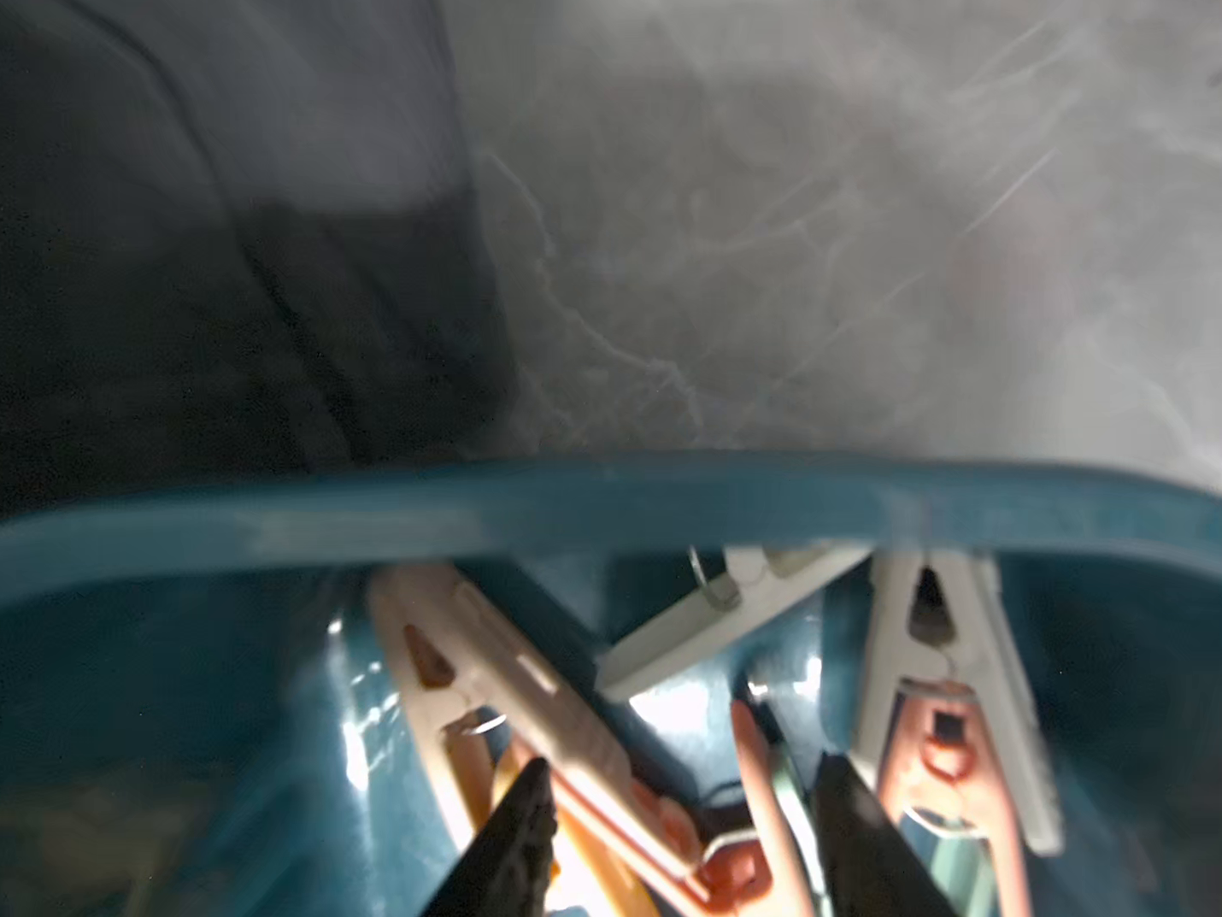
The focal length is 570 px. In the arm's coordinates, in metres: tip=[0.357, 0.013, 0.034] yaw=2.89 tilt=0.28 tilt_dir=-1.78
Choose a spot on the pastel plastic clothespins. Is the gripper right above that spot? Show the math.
Pastel plastic clothespins: pixel (525, 692)
Going straight down, the gripper lands at: (676, 715)
Error right in the image ≈ -0.026 m
Error up in the image ≈ 0.012 m
Image right, in the arm's axes = (cos(yaw), sin(yaw)) = (cos(2.89), sin(2.89)) = (-0.969, 0.249)
Image up, in the arm's axes = (-sin(yaw), cos(yaw)) = (-0.249, -0.969)
Move = error right * image right + error up * image up = -0.026 * (-0.969, 0.249) + 0.012 * (-0.249, -0.969) = (0.022, -0.018) m
Goal = tip + move = (0.357, 0.013) + (0.022, -0.018) = (0.379, -0.005) m
Length of the move = sqrt(0.022^2 + (-0.018)^2) = 0.028 m
Lined up (within 0.02 m)? 0.028 >= 0.02, so no
